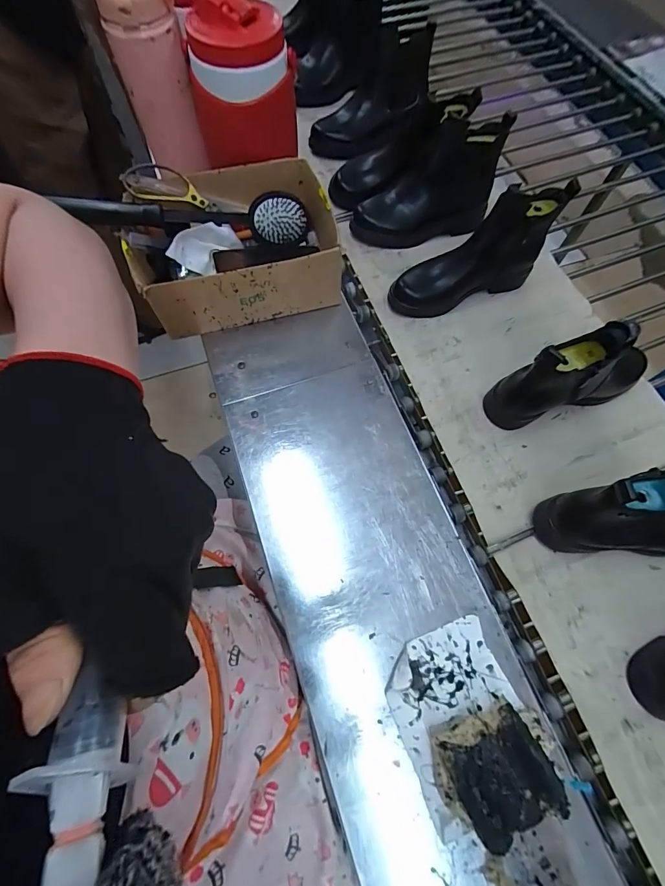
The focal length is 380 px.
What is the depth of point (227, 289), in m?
0.51
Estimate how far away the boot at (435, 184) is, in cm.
64.5
